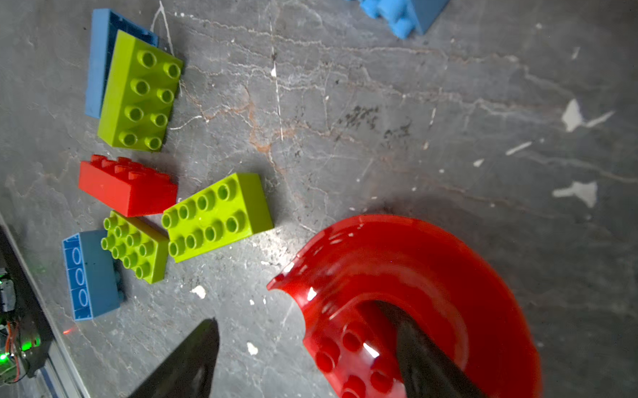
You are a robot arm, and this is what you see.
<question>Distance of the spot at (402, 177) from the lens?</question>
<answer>10.9 cm</answer>
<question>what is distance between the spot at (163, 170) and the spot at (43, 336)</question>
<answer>26.9 cm</answer>
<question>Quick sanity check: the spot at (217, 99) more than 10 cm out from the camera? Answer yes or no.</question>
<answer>yes</answer>
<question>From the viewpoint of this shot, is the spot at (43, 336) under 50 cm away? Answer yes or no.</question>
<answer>yes</answer>
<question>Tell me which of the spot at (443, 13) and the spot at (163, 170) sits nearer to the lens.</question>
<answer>the spot at (443, 13)</answer>
